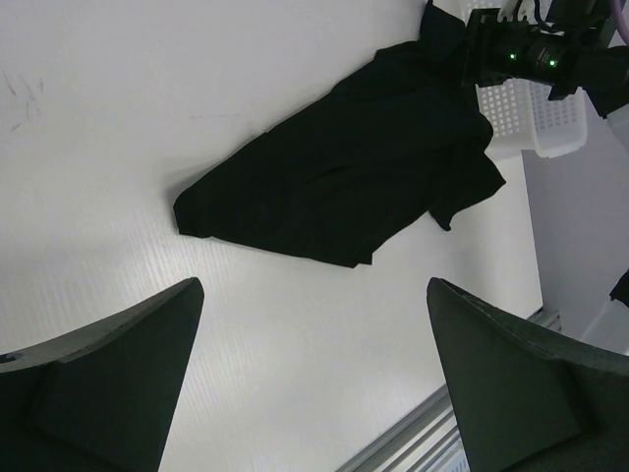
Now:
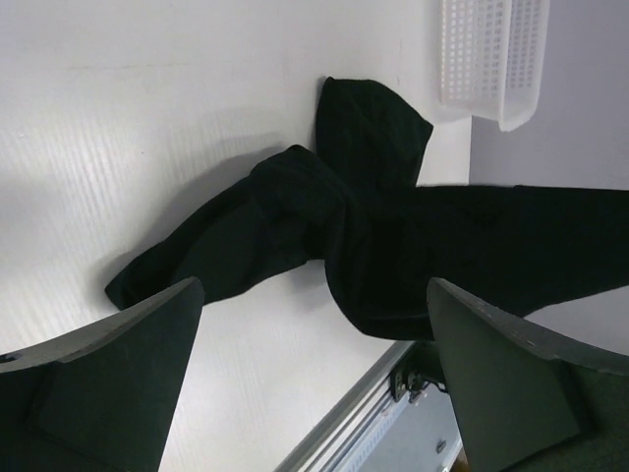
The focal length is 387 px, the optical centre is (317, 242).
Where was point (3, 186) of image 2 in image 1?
[150, 184]
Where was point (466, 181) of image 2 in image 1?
[527, 216]
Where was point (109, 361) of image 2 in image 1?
on the gripper
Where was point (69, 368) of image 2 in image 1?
on the gripper
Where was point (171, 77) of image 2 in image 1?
[250, 122]
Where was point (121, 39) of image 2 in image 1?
[219, 101]
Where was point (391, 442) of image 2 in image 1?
out of view
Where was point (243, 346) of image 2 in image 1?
[307, 330]
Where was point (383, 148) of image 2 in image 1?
[423, 175]
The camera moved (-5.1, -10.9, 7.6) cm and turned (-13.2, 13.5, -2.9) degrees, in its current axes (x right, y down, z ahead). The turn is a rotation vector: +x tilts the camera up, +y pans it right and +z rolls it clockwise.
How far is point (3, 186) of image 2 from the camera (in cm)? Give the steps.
Match in image 1: (150, 184)
Lens distortion: small
Corrected for the turn = (150, 184) rotated by (13.2, -13.5, 2.9) degrees = (15, 57)
Disparity in y = 57 − 186 = -129 px
Pixels from centre = 57 − 242 = -185 px
Depth = (focal length × move down − pixels from centre × move ahead) / disparity = (387 × (-10.9) − (-185) × 7.6) / (-129) = (-4218.3 − (-1406)) / (-129) = -2812.3 / (-129) = 21.8 cm
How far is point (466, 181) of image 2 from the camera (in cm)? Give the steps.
Match in image 1: (527, 216)
Lens distortion: small
Corrected for the turn = (527, 216) rotated by (13.2, -13.5, 2.9) degrees = (429, 138)
Disparity in y = 138 − 181 = -43 px
Pixels from centre = 138 − 242 = -104 px
Depth = (focal length × move down − pixels from centre × move ahead) / disparity = (387 × (-10.9) − (-104) × 7.6) / (-43) = (-4218.3 − (-790.4)) / (-43) = -3427.9 / (-43) = 79.7 cm
